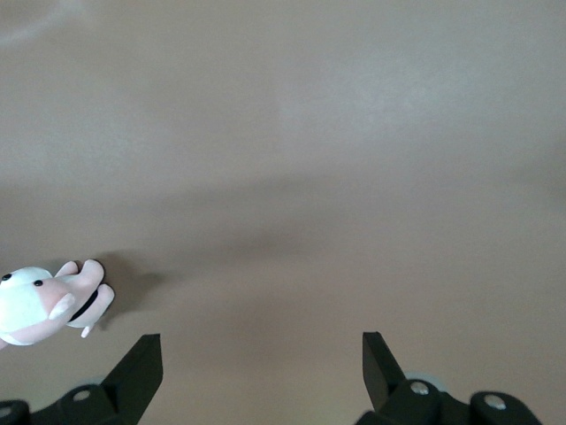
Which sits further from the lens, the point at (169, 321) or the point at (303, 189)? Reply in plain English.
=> Between the point at (303, 189) and the point at (169, 321), the more distant from the lens is the point at (169, 321).
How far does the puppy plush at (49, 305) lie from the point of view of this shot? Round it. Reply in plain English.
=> The distance between the lens and the puppy plush at (49, 305) is 51 cm.
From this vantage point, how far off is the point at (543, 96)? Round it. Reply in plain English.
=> From where the picture was taken, the point at (543, 96) is about 49 cm away.
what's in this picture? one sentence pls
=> A small pink and white plush toy lies on a plain beige surface, with two black gripper fingers at the bottom edge.
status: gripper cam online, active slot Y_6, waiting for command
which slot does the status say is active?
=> The active slot is Y_6.
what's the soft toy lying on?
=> a plain beige surface
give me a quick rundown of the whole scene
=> The view shows a mostly empty, slightly shiny beige surface with soft shadows across it. A pink and white stuffed animal is at the left edge, partly cut off. Two black gripper fingers with visible screws come in from the bottom.
